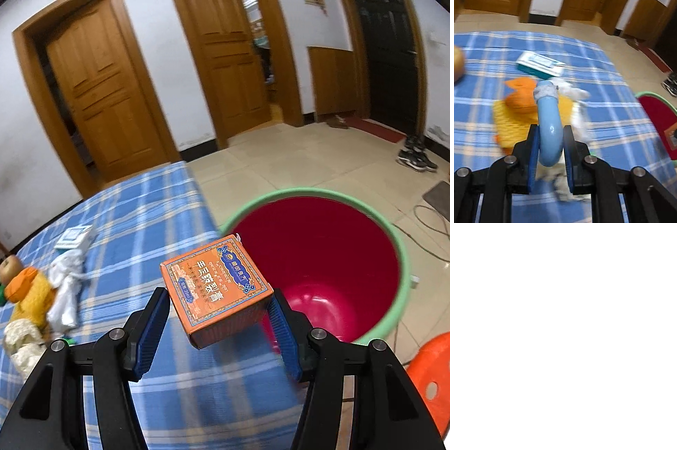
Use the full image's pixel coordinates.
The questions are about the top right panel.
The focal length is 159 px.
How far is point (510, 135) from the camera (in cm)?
17.4
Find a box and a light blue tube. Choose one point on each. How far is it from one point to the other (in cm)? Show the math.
Box: pixel (671, 138), depth ~ 22.4 cm
Light blue tube: pixel (548, 114), depth ~ 11.8 cm
Gap across the image ~ 23.8 cm
Depth gap = 22.4 - 11.8 = 10.6 cm
Straight-line distance = sqrt(gap across the image**2 + depth gap**2) = sqrt(23.8**2 + 10.6**2) = 26.1 cm
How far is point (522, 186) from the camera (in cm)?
6.0
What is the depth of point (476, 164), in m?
0.17
